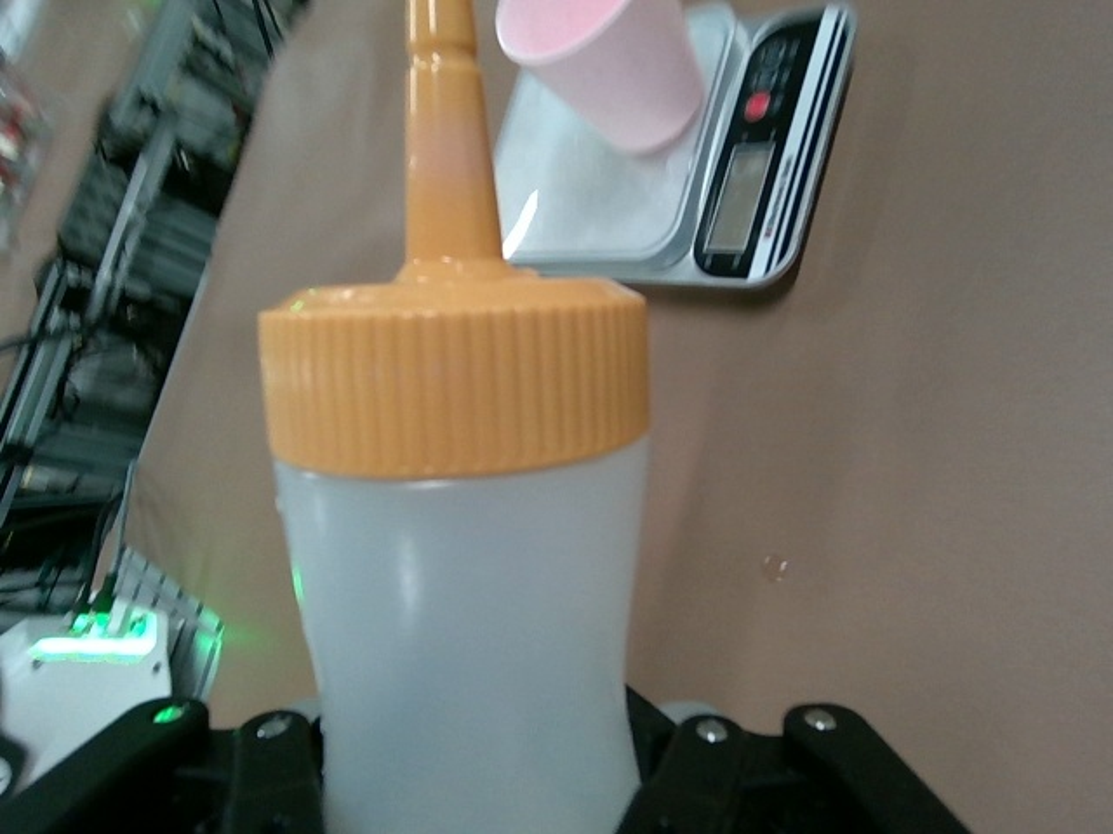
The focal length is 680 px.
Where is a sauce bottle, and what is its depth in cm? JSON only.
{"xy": [461, 608], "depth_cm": 8.4}
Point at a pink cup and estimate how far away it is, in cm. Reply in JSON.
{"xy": [602, 68], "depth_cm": 29.1}
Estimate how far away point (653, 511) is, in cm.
33.2
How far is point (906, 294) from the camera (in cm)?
28.9
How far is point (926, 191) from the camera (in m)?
0.296
